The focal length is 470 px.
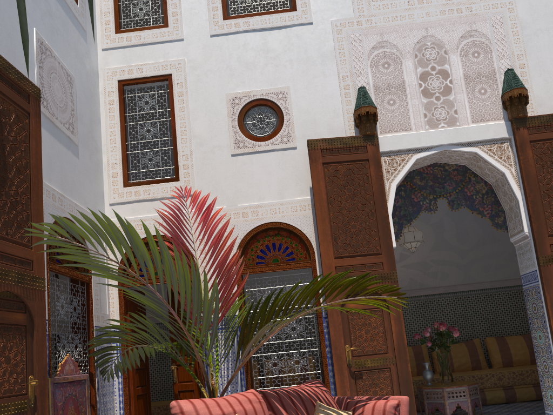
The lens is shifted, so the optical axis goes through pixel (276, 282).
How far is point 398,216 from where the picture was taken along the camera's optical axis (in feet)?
13.3

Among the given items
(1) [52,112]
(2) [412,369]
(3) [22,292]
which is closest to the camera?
(3) [22,292]

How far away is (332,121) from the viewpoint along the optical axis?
155 inches

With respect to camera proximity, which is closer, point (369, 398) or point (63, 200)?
point (369, 398)

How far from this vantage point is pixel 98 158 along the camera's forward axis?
389 cm

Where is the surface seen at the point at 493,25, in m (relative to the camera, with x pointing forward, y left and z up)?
(3.99, -1.83, 2.17)

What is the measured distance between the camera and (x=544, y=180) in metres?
3.71

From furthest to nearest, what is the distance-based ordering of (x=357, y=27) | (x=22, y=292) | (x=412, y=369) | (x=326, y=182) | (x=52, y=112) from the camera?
(x=412, y=369) > (x=357, y=27) > (x=326, y=182) > (x=52, y=112) > (x=22, y=292)

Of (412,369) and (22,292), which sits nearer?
(22,292)

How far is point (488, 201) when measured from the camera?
4062 millimetres

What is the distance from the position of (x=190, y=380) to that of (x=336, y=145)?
221cm

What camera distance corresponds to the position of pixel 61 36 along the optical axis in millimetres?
3443

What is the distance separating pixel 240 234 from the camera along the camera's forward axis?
3.83 meters

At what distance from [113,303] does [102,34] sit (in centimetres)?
238

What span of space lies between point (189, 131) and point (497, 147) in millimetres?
2530

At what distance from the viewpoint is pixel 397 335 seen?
3.58 m

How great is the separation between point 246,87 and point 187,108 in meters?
0.54

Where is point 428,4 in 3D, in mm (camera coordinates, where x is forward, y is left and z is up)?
(4045, -1300, 2373)

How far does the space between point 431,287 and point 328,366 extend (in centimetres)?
287

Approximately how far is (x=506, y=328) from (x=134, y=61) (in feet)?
16.7

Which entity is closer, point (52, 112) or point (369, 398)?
point (369, 398)

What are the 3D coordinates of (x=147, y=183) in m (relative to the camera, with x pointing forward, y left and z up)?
(3.94, 1.07, 0.82)

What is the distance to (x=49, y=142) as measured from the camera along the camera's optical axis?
310 centimetres
